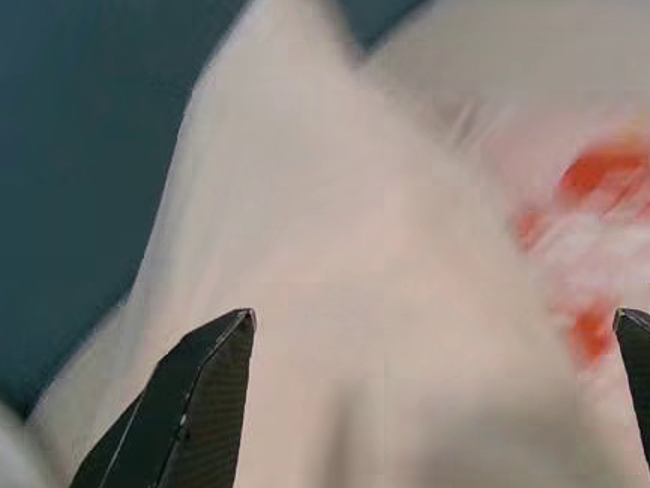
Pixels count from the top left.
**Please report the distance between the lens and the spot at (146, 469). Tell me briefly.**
7 centimetres.

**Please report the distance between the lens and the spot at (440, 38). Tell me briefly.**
90 centimetres.

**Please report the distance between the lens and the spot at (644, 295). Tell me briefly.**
42 centimetres.

